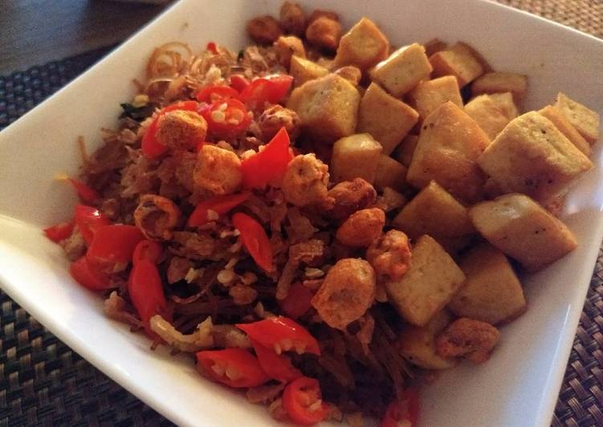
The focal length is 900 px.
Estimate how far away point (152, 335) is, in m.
0.225
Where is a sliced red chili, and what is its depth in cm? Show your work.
Location: (281, 335)
Edges: (237, 324), (317, 344)
Span in the image = √((317 - 237)² + (344 - 324)²) = 82 px
True span ≈ 2.0 cm
Depth = focal length · true span / span in the image = 900 · 2.0 / 82 = 22.0 cm
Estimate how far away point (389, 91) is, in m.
0.255
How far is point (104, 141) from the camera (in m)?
0.263
